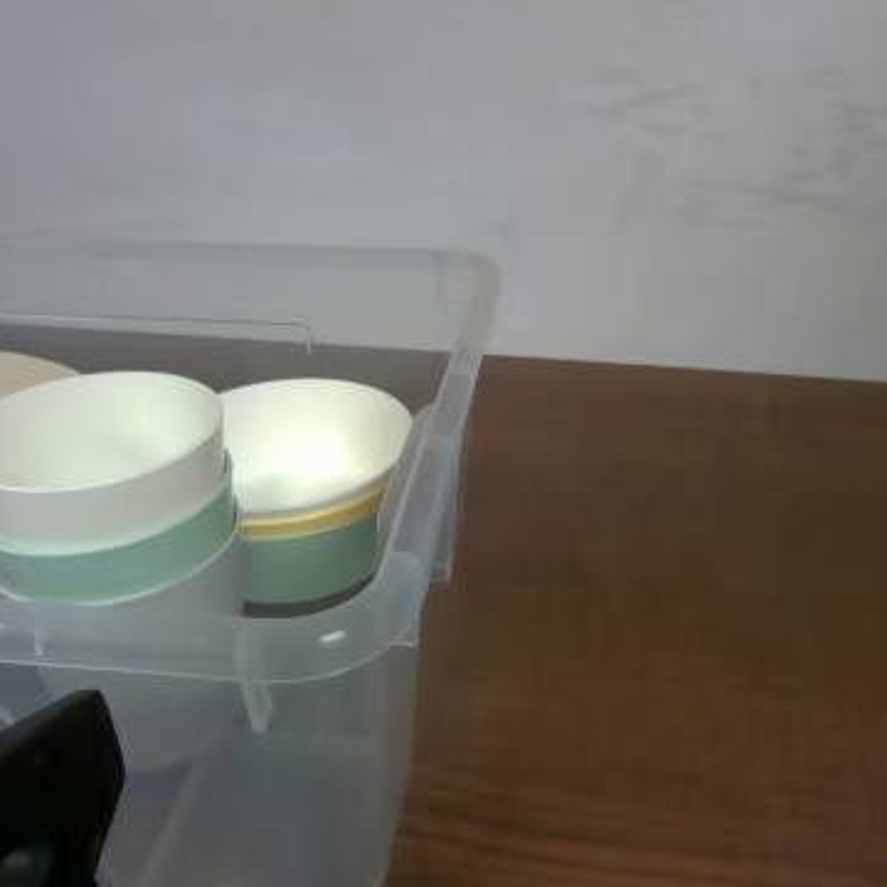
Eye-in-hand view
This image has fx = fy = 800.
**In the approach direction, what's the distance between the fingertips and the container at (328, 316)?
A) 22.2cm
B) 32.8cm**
B) 32.8cm

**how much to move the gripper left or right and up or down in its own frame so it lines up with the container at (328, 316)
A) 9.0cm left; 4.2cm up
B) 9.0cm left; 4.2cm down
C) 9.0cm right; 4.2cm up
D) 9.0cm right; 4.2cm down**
B) 9.0cm left; 4.2cm down

